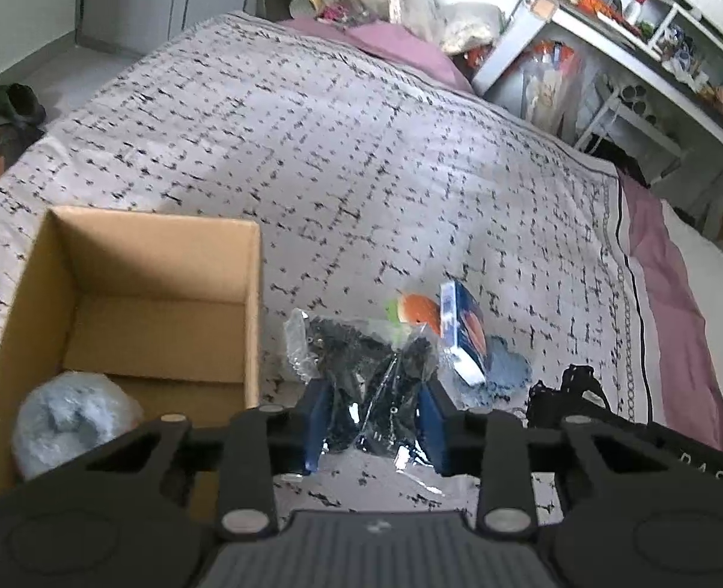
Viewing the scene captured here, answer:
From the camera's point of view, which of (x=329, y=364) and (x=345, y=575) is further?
(x=329, y=364)

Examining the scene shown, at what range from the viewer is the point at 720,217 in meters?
1.070

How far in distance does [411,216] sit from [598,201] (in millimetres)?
375

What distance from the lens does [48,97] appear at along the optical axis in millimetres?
1051

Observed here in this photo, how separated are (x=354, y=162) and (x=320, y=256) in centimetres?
15.7

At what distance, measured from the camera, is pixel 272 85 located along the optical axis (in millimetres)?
544

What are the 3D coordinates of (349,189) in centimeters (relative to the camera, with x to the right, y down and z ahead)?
(-1.3, -11.0, 46.3)

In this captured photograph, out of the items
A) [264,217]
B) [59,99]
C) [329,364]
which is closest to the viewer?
[329,364]

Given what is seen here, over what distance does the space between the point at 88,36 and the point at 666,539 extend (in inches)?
73.55

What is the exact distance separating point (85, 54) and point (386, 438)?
5.697 ft

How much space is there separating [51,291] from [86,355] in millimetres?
55

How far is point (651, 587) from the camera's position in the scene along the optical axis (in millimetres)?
39

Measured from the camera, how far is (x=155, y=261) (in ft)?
0.946

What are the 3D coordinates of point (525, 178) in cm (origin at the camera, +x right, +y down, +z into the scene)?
(22.7, -15.9, 57.7)

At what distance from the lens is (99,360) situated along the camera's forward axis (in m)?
0.280

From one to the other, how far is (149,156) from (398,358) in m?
0.387

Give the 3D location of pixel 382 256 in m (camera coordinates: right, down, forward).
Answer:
(0.019, -0.035, 0.411)

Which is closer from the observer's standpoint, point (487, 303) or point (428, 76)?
point (487, 303)

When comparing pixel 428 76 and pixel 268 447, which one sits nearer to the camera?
pixel 268 447

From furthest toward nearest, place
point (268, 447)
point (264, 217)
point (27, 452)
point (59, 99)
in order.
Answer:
point (59, 99), point (264, 217), point (27, 452), point (268, 447)

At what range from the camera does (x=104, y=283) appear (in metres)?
0.299

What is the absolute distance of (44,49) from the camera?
1.080m

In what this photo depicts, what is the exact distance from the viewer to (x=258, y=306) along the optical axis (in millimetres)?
247
